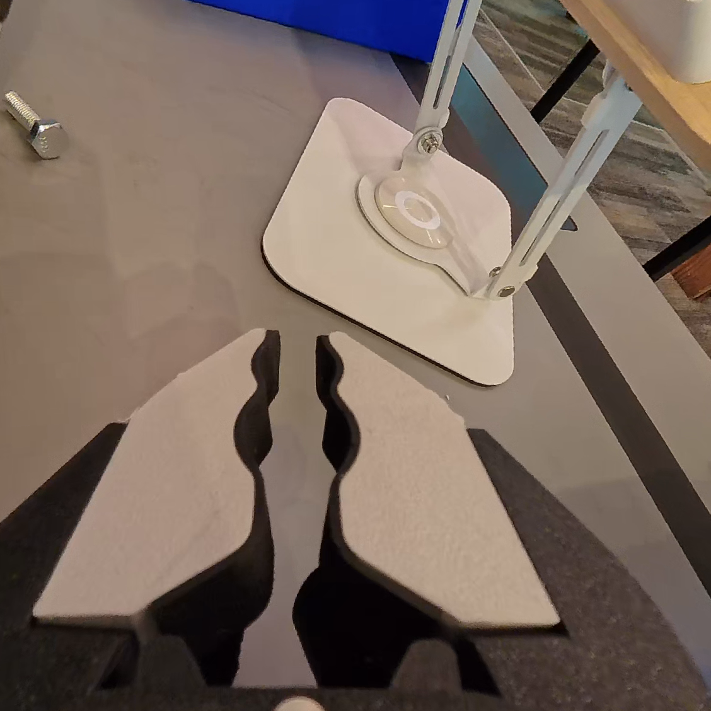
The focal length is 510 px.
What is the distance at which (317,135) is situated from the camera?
36.2cm

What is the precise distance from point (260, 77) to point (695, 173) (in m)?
4.229

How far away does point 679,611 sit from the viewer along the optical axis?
0.917 ft

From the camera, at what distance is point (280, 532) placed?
19.4 centimetres

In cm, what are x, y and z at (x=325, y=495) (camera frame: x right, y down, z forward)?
(-1.5, 6.1, 21.3)

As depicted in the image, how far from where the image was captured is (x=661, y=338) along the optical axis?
0.448 meters

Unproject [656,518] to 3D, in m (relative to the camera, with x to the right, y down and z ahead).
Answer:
(0.170, 0.097, 0.314)

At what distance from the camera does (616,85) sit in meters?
0.216

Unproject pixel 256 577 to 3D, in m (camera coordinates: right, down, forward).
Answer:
(-0.014, 0.031, 0.068)

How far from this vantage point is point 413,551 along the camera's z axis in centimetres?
7.1

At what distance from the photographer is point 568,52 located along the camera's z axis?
12.818ft

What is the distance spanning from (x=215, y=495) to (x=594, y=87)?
4.301 metres

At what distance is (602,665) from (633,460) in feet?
1.017

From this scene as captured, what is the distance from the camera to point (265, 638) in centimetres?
16.9

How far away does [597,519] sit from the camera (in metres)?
0.289
